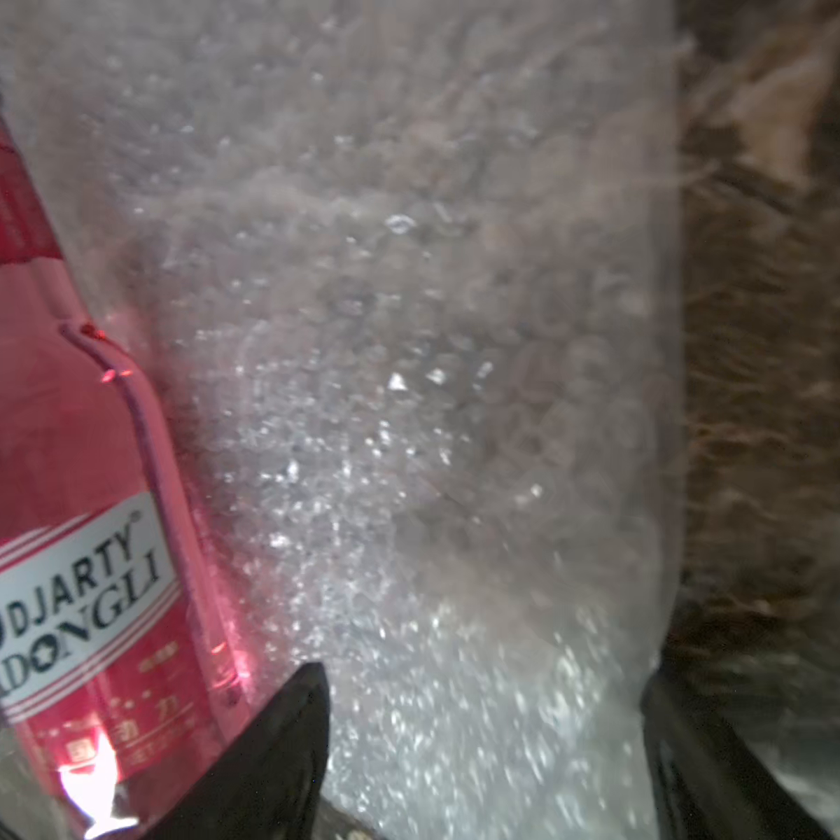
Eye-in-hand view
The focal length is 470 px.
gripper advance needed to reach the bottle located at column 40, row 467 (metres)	0.032
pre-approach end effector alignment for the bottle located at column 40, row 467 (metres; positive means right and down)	[-0.106, -0.028]
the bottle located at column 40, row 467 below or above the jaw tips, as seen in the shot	above
